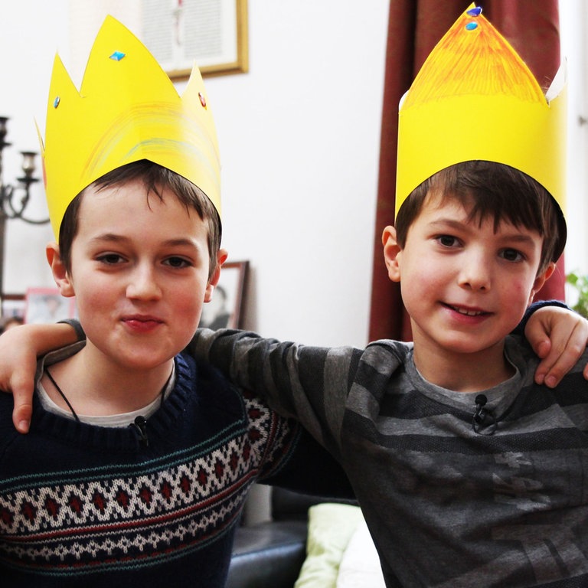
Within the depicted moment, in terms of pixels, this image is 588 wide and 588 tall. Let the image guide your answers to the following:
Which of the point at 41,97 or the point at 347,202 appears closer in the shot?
the point at 347,202

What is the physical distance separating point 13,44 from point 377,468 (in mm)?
2577

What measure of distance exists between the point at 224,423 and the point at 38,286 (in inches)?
79.1

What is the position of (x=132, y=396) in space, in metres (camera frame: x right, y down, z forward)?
(-0.23, 0.15, 1.06)

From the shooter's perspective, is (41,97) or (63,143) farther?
(41,97)

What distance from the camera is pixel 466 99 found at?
3.41ft

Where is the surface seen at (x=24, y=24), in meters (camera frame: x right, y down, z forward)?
(-1.06, -1.06, 2.93)

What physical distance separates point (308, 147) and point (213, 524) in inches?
63.4

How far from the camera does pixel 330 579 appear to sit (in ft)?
5.94

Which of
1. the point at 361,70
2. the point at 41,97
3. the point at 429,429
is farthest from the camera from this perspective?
the point at 41,97

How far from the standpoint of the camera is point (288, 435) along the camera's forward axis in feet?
3.82

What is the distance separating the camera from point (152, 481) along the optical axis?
101cm

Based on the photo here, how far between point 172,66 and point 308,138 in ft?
1.88

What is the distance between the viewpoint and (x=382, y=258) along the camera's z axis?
2.13 m

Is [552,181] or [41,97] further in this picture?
[41,97]

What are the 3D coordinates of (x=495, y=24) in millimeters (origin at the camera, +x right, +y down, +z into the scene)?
(521, -697, 1917)

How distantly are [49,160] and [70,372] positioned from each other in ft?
1.02

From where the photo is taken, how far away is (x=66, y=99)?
1.06 metres

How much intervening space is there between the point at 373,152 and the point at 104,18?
1373mm

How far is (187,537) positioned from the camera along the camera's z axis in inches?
41.1

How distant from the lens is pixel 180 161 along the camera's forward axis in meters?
1.03

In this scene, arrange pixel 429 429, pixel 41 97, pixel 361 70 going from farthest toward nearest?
pixel 41 97, pixel 361 70, pixel 429 429

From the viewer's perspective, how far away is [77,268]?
3.28 ft
